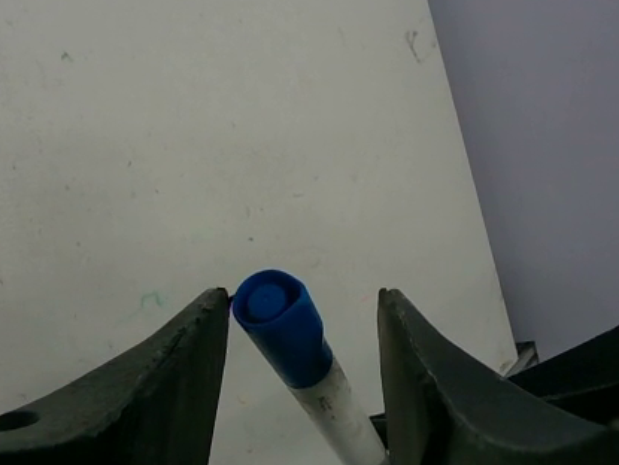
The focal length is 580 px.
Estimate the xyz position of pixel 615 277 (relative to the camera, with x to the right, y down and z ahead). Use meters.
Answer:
(0.407, 0.061, 0.752)

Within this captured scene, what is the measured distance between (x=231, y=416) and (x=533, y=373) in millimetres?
232

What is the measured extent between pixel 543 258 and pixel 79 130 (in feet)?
2.19

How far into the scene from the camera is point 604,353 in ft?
0.62

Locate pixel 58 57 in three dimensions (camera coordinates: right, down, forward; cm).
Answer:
(-14.1, -9.9, 32.9)

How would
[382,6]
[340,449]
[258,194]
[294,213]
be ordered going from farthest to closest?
1. [382,6]
2. [294,213]
3. [258,194]
4. [340,449]

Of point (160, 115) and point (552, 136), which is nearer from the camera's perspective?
point (160, 115)

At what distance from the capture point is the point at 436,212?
2.228 ft

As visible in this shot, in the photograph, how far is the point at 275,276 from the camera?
0.13 meters

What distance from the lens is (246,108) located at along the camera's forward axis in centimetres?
44.6

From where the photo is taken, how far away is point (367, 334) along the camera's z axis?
519 millimetres

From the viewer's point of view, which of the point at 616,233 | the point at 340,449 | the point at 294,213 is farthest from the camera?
the point at 616,233

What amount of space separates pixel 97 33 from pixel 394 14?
0.44 m

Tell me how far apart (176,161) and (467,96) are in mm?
570

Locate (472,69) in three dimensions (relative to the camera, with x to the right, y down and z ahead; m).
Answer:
(0.237, -0.237, 0.819)

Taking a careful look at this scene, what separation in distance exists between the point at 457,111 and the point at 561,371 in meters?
0.70

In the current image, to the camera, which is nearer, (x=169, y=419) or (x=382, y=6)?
(x=169, y=419)

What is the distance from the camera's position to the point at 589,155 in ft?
2.45

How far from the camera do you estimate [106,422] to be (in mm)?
68

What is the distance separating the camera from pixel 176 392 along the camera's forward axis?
0.09 m

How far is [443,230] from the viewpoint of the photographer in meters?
0.69

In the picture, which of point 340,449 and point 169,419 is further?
point 340,449

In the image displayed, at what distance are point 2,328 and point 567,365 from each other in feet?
0.81
